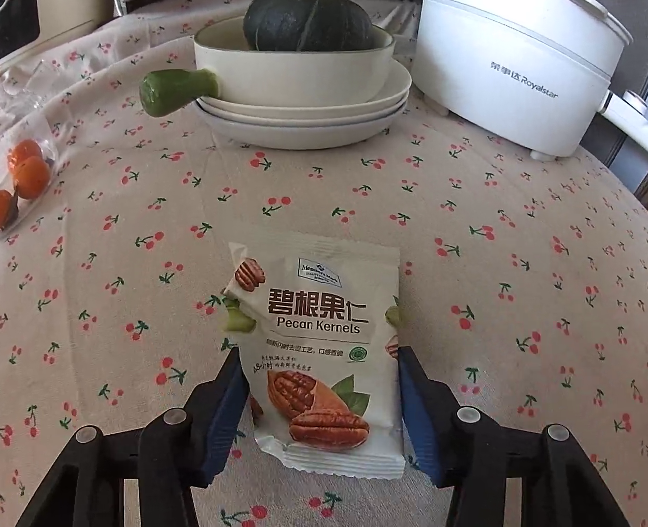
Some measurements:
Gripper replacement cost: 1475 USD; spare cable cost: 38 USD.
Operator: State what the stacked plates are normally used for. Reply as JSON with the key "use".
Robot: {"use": "serving food"}
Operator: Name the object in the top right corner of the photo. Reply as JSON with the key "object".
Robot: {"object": "white kitchen appliance"}
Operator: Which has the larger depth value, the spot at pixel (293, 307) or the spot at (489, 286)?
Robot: The spot at (489, 286).
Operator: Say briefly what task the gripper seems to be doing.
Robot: Grasping a packet of pecan kernels
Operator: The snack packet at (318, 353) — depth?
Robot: 11.0cm.
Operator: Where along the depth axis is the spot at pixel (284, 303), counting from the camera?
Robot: 11.6cm.
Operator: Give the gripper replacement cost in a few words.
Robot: 1475 USD
